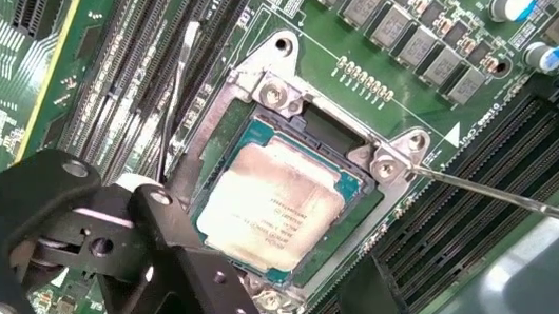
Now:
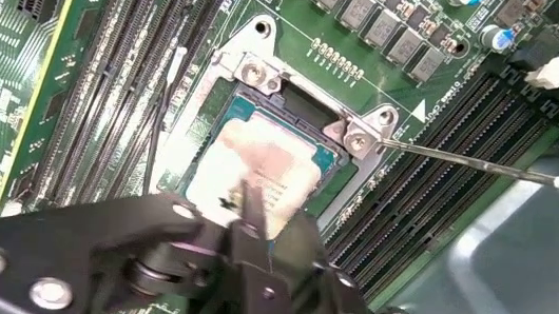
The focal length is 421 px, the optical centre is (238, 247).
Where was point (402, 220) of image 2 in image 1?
[430, 250]
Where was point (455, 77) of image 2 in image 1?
[494, 99]
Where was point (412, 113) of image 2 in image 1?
[445, 137]
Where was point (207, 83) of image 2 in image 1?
[221, 105]
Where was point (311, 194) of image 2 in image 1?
[333, 223]
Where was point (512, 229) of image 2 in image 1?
[551, 262]
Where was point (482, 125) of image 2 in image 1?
[522, 151]
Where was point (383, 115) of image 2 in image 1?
[413, 139]
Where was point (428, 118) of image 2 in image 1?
[463, 143]
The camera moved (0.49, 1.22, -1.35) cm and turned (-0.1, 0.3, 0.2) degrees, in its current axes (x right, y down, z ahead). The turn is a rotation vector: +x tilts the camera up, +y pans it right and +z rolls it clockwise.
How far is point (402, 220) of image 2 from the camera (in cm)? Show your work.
Match in image 1: (430, 250)
Lens distortion: small
Corrected for the turn = (430, 250) rotated by (0.1, -0.3, -0.2) degrees = (427, 249)
Shift in y = 249 - 220 = 29 px
Pixels from centre = 249 - 247 = 2 px
Depth = (focal length * move down - pixels from centre * move ahead) / shift = (421 * 1.22 - 2 * (-1.35)) / 29 = (513.62 - (-2.7)) / 29 = 516.32 / 29 = 17.8 cm
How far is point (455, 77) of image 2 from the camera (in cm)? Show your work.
Match in image 1: (494, 99)
Lens distortion: small
Corrected for the turn = (494, 99) rotated by (0.1, -0.3, -0.2) degrees = (491, 98)
Shift in x = 491 - 455 = 36 px
Pixels from centre = 491 - 238 = 253 px
Depth = (focal length * move right - pixels from centre * move ahead) / shift = (421 * 0.49 - 253 * (-1.35)) / 36 = (206.29 - (-341.55)) / 36 = 547.84 / 36 = 15.2 cm
